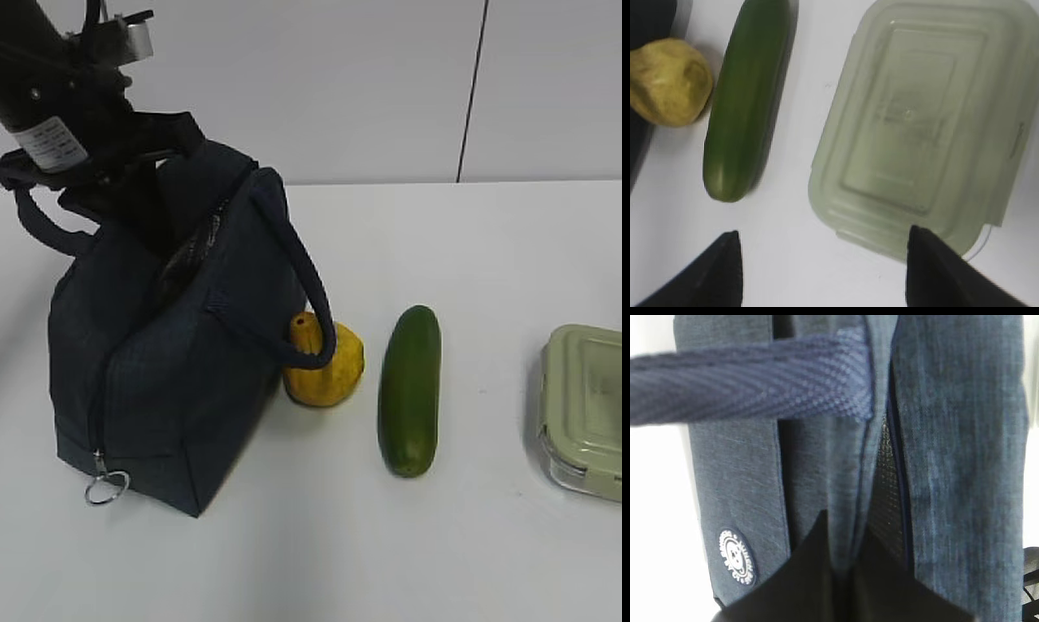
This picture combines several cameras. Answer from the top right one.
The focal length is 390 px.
- finger alignment to the blotchy yellow pear @ (654, 81) (cm; positive means left and up): (+13, +1)
- the smooth dark green cucumber @ (746, 96) offset from gripper (L/R) (cm; count left as positive): +5
- Image-frame vertical shift to point the fingers at the sage-green clip lid @ (929, 126): up
- the blotchy yellow pear @ (654, 81) depth along approach from fingertips (cm): 21
- forward distance from the gripper tips along the gripper's axis to the sage-green clip lid @ (929, 126) (cm): 9
- L/R of the sage-green clip lid @ (929, 126) w.r.t. gripper: right
- the smooth dark green cucumber @ (746, 96) forward offset from the gripper tips along the gripper's axis (cm): 19
